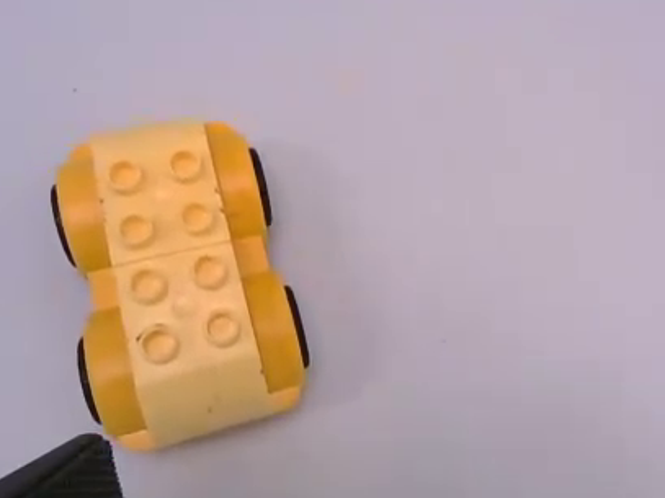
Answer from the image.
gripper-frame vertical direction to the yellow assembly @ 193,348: down
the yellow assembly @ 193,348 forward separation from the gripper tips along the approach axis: 7 centimetres
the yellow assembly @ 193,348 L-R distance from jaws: 6 centimetres to the left
